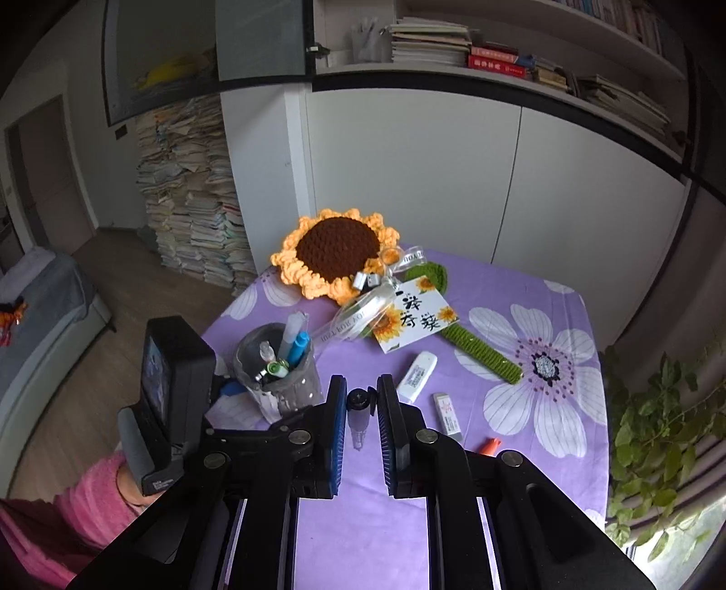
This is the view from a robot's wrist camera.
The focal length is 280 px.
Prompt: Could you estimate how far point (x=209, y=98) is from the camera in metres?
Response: 0.635 m

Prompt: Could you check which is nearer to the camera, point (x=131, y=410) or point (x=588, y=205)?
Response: Point (x=131, y=410)

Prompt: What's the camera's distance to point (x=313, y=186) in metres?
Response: 0.741 m

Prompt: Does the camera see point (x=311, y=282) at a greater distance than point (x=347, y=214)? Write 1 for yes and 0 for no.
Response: 0

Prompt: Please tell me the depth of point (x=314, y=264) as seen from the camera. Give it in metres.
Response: 0.406 m

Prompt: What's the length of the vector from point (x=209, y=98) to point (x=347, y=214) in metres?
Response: 0.736 m

